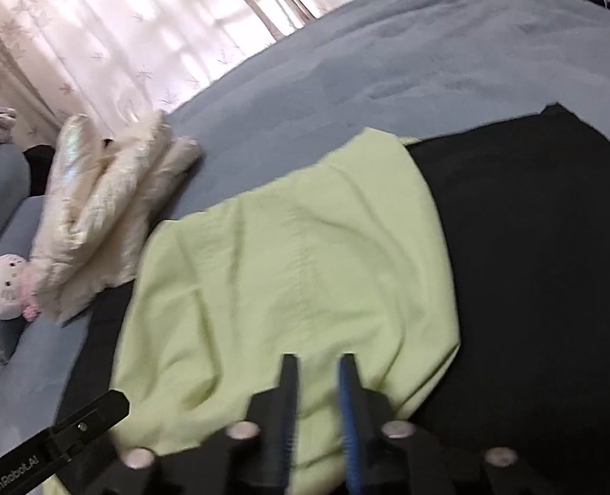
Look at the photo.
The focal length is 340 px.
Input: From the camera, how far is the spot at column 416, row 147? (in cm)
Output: 23.5
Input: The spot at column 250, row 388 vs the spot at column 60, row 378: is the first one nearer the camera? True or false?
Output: True
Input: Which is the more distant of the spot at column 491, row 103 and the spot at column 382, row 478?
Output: spot at column 491, row 103
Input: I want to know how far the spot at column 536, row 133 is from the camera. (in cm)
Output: 19.0
